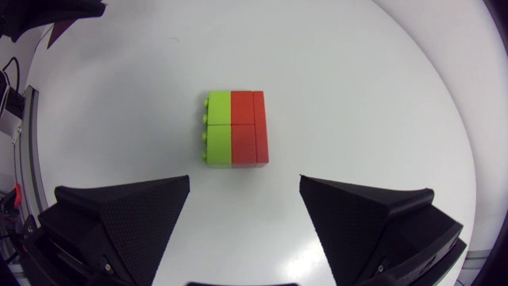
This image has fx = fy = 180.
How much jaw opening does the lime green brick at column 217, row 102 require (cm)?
1.9 cm
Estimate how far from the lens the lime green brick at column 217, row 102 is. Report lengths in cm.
15.0 cm
